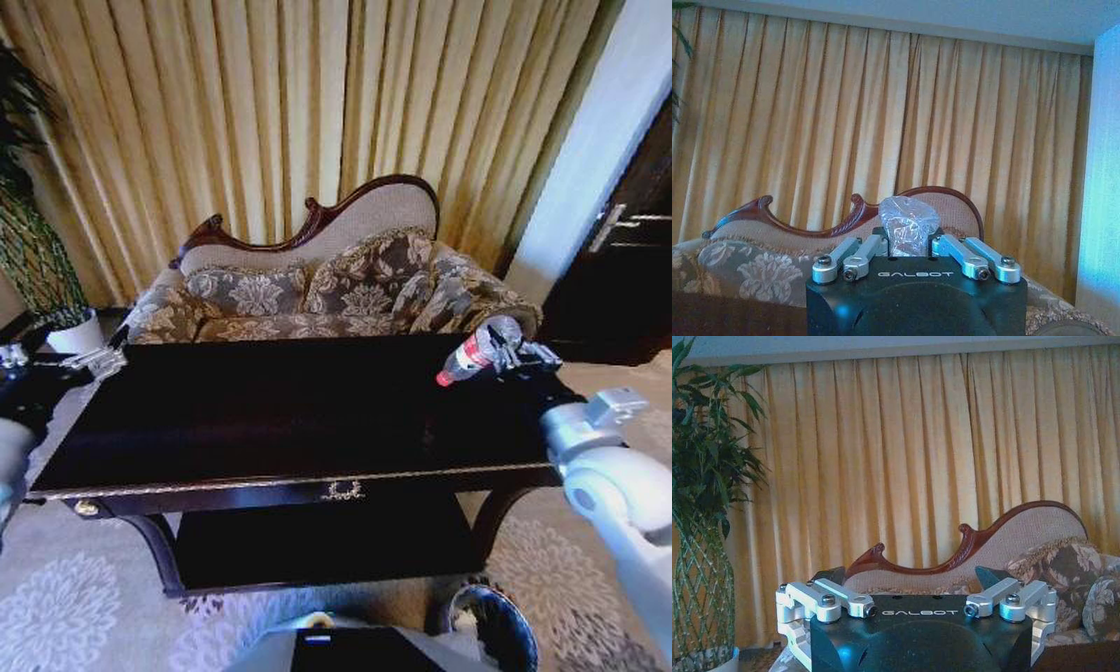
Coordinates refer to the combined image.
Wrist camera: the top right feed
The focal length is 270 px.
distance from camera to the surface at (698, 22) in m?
The surface at (698, 22) lies at roughly 2.3 meters from the camera.
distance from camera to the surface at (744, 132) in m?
The surface at (744, 132) lies at roughly 2.2 meters from the camera.
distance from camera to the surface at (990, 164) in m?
The surface at (990, 164) lies at roughly 2.3 meters from the camera.
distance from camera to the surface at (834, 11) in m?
The surface at (834, 11) lies at roughly 2.1 meters from the camera.
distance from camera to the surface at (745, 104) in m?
The surface at (745, 104) lies at roughly 2.3 meters from the camera.
